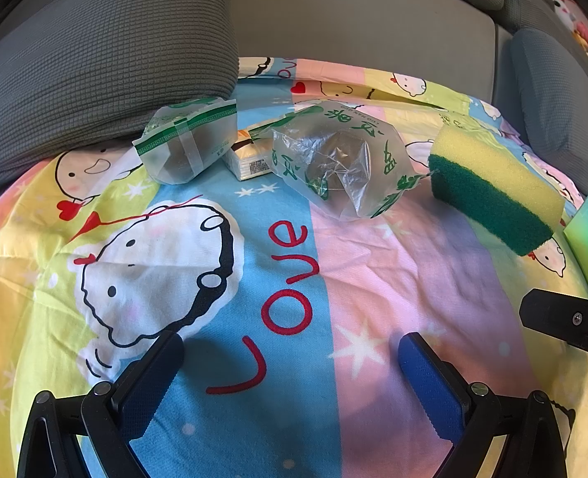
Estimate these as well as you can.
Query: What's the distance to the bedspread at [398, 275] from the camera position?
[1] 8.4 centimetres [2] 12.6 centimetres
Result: 2
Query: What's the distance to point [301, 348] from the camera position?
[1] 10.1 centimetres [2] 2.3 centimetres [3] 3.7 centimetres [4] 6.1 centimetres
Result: 1
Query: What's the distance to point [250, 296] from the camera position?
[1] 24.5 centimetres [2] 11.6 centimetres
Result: 2
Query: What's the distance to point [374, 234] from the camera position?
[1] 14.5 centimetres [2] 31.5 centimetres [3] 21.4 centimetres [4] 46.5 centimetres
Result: 1
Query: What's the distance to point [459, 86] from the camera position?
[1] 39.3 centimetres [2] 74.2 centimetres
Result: 1
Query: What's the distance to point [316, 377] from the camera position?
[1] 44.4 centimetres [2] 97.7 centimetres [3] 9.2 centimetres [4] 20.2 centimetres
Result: 3
